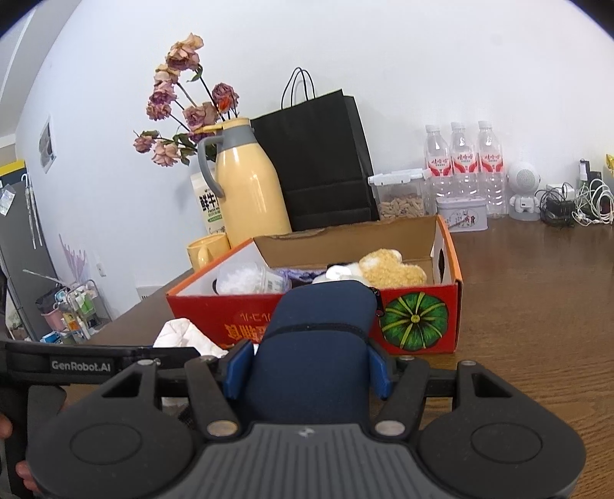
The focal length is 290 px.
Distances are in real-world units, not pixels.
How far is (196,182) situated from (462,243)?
0.62 metres

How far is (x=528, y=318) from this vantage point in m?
0.23

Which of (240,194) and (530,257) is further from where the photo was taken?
(240,194)

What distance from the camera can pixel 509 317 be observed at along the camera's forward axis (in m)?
0.24

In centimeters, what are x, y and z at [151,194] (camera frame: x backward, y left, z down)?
(-97.9, 62.3, -33.2)

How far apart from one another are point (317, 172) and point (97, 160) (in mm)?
1201

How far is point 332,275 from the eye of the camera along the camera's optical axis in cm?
29.7

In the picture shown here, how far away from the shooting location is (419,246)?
0.41m

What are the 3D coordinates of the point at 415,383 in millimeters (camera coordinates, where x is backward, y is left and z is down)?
(-76, -32, 31)

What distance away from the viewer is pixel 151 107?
56.6 centimetres

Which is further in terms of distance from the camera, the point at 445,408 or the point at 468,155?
the point at 468,155

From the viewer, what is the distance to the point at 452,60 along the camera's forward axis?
1.485 feet

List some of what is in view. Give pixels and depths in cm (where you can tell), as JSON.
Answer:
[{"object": "dark blue zip case", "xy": [322, 319], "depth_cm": 13.4}, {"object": "paper wad", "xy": [184, 334]}]

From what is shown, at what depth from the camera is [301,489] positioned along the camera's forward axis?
0.128ft

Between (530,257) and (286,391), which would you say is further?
(530,257)

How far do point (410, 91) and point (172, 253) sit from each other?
3.306 ft

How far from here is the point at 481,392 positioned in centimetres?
7.5

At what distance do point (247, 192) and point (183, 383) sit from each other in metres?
0.50
